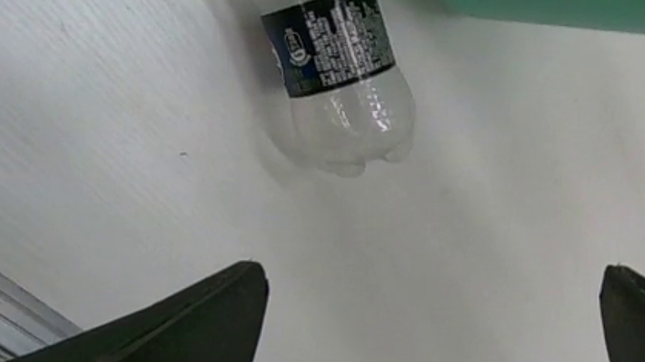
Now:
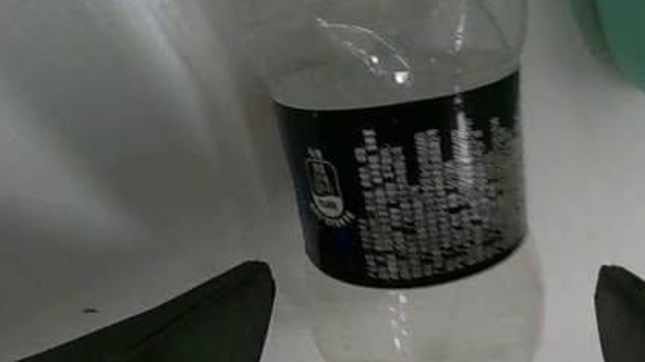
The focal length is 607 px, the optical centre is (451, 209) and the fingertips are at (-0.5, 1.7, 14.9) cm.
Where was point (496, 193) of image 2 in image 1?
[372, 37]
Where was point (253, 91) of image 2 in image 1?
[248, 26]
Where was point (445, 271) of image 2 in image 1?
[357, 75]
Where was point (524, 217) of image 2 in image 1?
[391, 53]
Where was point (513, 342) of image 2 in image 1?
[402, 123]
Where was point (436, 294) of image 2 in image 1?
[355, 90]
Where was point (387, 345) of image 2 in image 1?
[337, 127]
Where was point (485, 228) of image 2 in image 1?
[371, 53]
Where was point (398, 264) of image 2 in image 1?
[335, 75]
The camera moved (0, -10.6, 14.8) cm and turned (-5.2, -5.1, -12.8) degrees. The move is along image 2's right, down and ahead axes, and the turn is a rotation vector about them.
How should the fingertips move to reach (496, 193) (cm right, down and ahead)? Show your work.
Same point in image 1: (372, 37)
Lens distortion: small
Without the rotation = (372, 37) rotated by (5.2, 5.1, 12.8) degrees = (472, -31)
Shift in y = -31 - 193 = -224 px
Pixels from centre = -31 - 209 = -240 px
Depth = (focal length * move down - pixels from centre * move ahead) / shift = (607 * (-10.6) - (-240) * 14.8) / (-224) = (-6434.2 - (-3552)) / (-224) = -2882.2 / (-224) = 12.9 cm
Right of the camera = (x - centre x) * depth / focal length = (496 - 451) * 12.9 / 607 = 1.0 cm
Down from the camera = (y - centre y) * depth / focal length = (193 - 209) * 12.9 / 607 = -0.3 cm
From the fingertips = (right, down, depth) - fingertips = (1.0, -0.3, 12.9) - (-0.5, 1.7, 14.9) = (1.5, -2.0, -2.0) cm
Would closing now pinch that exact spot? no
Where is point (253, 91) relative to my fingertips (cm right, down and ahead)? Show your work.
Same point in image 1: (248, 26)
Lens distortion: small
Without the rotation = (248, 26) rotated by (5.2, 5.1, 12.8) degrees = (352, -66)
Shift in y = -66 - 91 = -157 px
Pixels from centre = -66 - 209 = -275 px
Depth = (focal length * move down - pixels from centre * move ahead) / shift = (607 * (-10.6) - (-275) * 14.8) / (-157) = (-6434.2 - (-4070)) / (-157) = -2364.2 / (-157) = 15.1 cm
Right of the camera = (x - centre x) * depth / focal length = (253 - 451) * 15.1 / 607 = -4.9 cm
Down from the camera = (y - centre y) * depth / focal length = (91 - 209) * 15.1 / 607 = -2.9 cm
From the fingertips = (right, down, depth) - fingertips = (-4.9, -2.9, 15.1) - (-0.5, 1.7, 14.9) = (-4.4, -4.6, 0.2) cm
Would closing now pinch that exact spot? no
